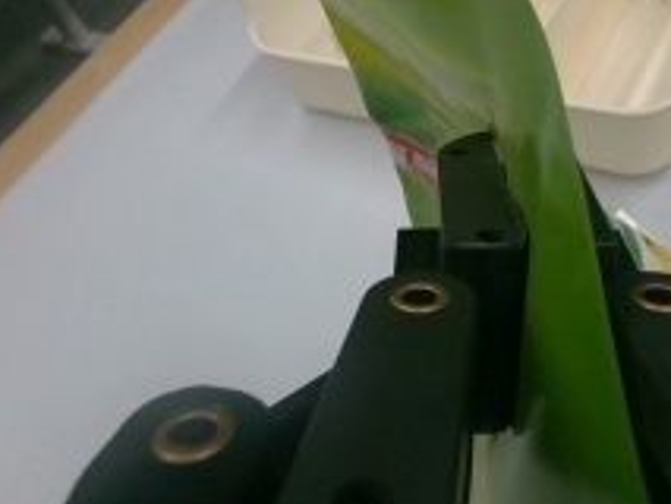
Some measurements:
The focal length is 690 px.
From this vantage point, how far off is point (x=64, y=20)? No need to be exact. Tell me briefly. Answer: Along the camera's viewing axis, point (x=64, y=20) is 1804 millimeters out.
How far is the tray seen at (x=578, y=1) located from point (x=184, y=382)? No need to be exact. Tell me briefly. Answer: The tray seen at (x=578, y=1) and point (x=184, y=382) sit about 251 millimeters from each other.
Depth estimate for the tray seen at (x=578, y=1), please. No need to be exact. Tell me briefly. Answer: From where the picture was taken, the tray seen at (x=578, y=1) is about 304 millimeters away.
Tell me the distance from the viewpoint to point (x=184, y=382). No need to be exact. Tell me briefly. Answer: The z-distance from the camera to point (x=184, y=382) is 321 millimeters.
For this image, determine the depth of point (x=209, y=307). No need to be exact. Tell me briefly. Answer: The distance between the lens and point (x=209, y=307) is 342 millimeters.
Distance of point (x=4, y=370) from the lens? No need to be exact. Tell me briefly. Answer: The depth of point (x=4, y=370) is 366 millimeters.
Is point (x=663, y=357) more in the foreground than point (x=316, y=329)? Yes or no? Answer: Yes.
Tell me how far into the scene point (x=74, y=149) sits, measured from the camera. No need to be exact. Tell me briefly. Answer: Along the camera's viewing axis, point (x=74, y=149) is 460 millimeters out.
